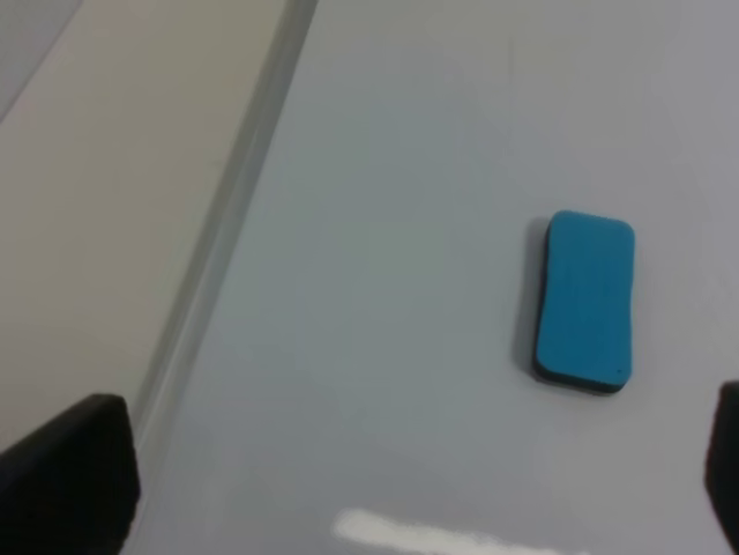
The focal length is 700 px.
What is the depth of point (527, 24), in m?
0.52
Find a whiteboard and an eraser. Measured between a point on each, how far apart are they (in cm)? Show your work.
Whiteboard: at (31, 23), depth ~ 46.5 cm
Eraser: at (583, 334), depth ~ 36.0 cm
Difference across the image ~ 38.6 cm
Depth difference = 46.5 - 36.0 = 10.5 cm
Total distance = sqrt(difference across the image**2 + depth difference**2) = sqrt(38.6**2 + 10.5**2) = 40.0 cm
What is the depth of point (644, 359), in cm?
37.9
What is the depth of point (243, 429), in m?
0.33
